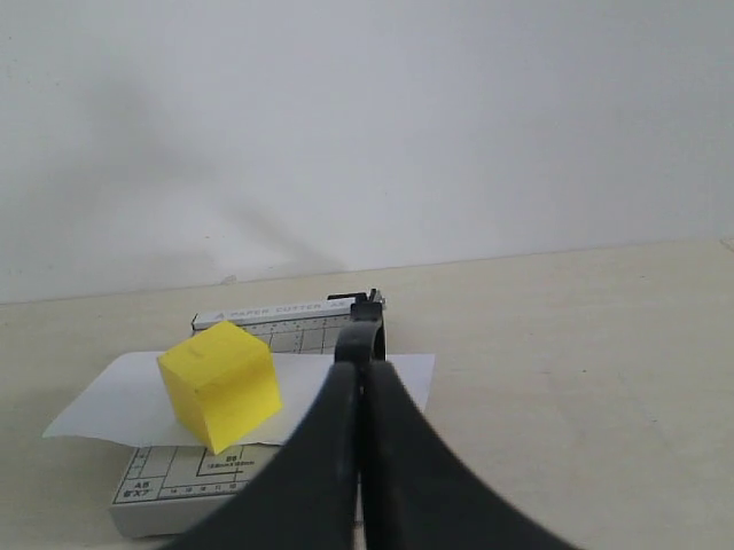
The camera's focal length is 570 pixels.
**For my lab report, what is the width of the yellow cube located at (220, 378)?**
Something like 3.5 in.

